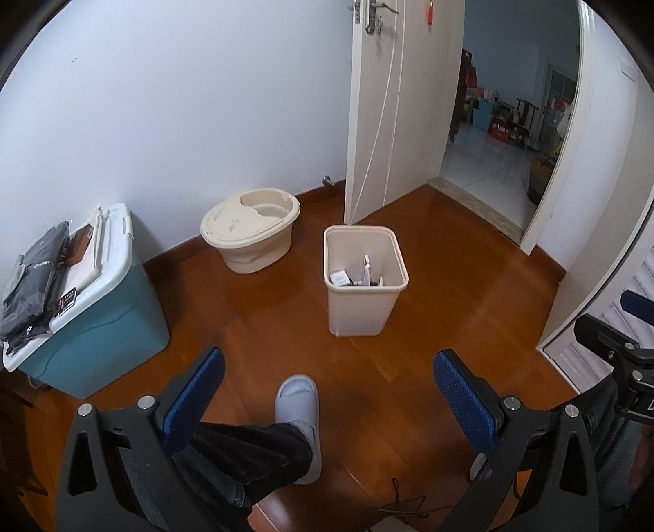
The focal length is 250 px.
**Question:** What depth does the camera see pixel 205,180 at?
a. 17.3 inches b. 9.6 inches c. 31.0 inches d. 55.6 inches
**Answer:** c

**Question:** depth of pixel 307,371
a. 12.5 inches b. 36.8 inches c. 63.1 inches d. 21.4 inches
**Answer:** d

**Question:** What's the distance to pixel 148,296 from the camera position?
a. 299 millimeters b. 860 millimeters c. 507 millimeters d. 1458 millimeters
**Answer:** c

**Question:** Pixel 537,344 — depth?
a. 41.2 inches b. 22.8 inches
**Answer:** b

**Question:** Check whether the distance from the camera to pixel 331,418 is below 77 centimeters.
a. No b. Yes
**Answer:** b

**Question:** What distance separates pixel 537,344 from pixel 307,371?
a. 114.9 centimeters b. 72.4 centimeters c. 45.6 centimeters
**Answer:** b

